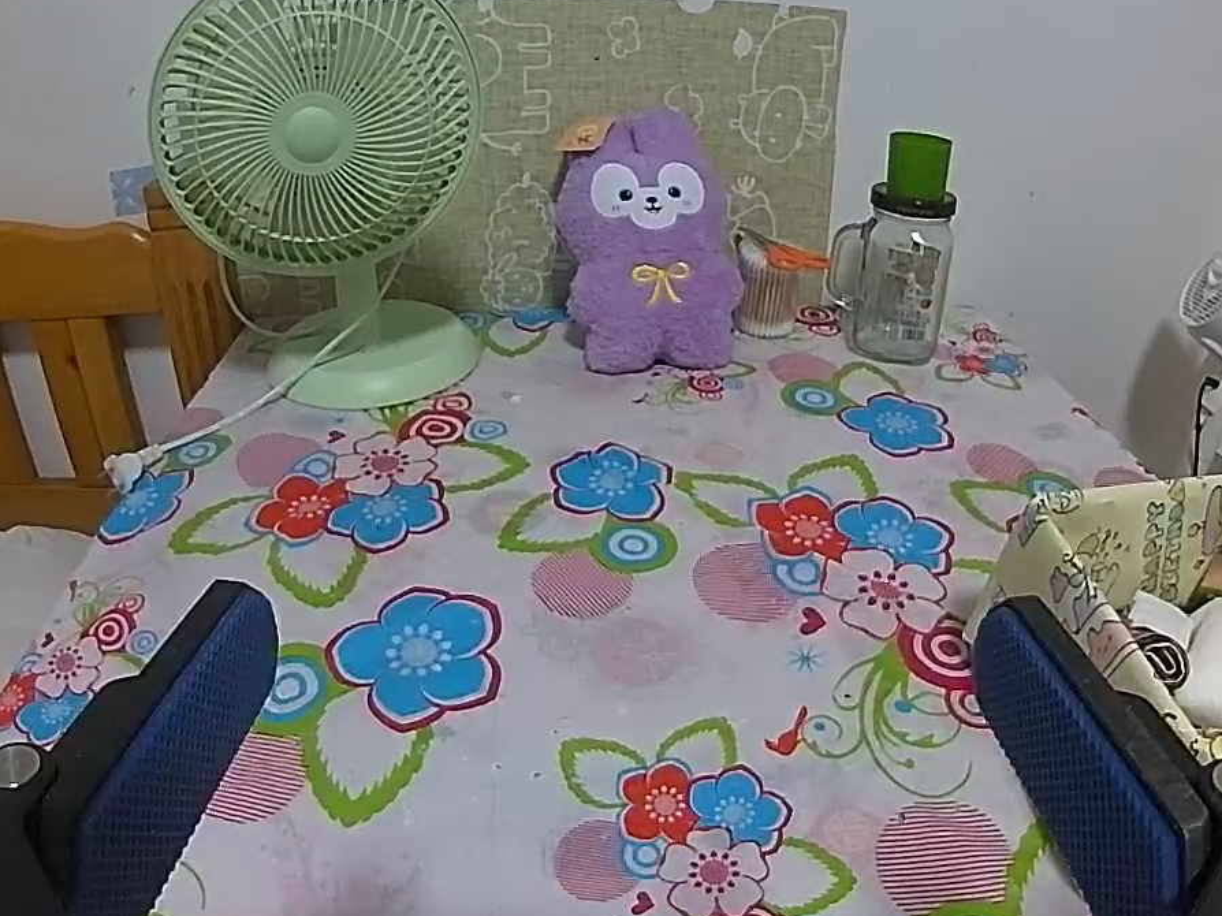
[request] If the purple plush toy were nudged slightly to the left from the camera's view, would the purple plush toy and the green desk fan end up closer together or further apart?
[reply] closer together
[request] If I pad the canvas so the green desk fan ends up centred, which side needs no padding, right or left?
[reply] right
